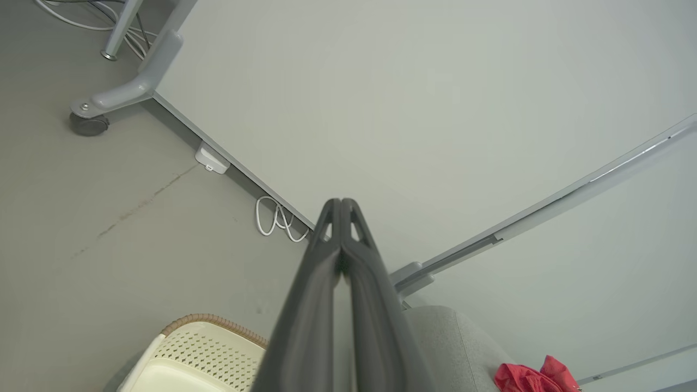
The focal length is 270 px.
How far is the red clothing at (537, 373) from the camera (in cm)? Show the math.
Physical size ≈ 14.7 cm
Edges: (496, 373), (570, 373)
Size in the image = 570 − 496 = 74 px
Distance = focal length × physical size / size in the image = 270 × 14.7 / 74 = 53.6 cm
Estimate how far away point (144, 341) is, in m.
0.43
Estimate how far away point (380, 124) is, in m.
0.69
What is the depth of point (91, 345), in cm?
38.0
